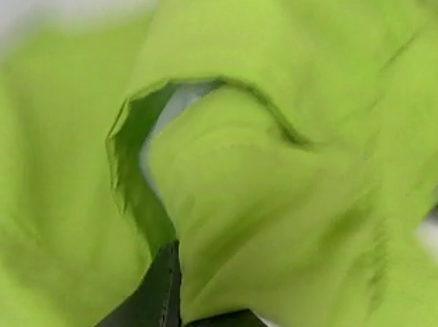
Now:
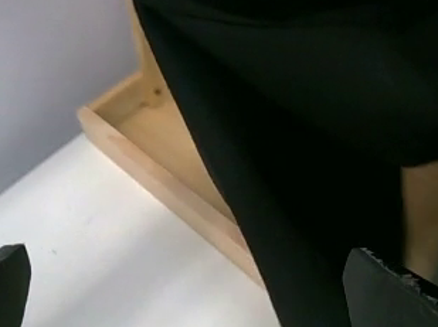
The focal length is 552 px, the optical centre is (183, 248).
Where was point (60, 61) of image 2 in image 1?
out of view
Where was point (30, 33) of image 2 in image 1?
out of view
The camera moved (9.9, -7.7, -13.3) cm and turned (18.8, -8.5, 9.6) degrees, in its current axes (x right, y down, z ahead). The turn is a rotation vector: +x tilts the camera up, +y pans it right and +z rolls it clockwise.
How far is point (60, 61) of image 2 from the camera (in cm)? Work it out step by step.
Match in image 1: out of view, so can't triangulate
Depth ≈ 72.3 cm
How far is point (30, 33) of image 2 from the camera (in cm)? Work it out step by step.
Match in image 1: out of view, so can't triangulate
Depth ≈ 67.4 cm
